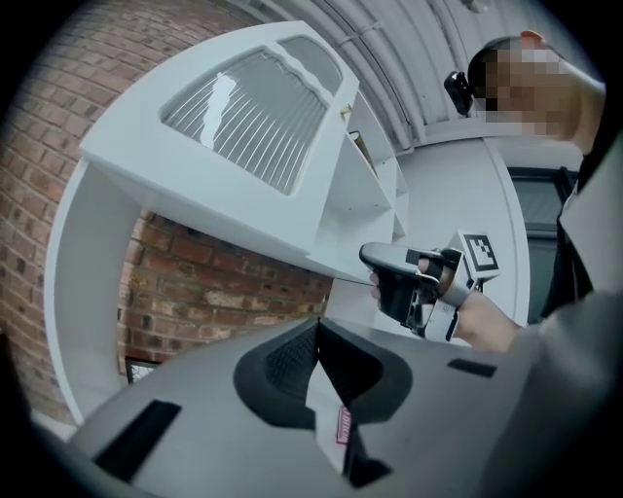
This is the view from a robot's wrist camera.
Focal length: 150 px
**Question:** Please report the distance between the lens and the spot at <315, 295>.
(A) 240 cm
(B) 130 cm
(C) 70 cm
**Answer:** C

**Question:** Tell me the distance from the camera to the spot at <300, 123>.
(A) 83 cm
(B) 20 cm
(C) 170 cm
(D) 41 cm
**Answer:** B

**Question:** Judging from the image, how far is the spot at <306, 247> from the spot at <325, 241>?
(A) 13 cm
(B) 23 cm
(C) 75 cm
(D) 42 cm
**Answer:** D

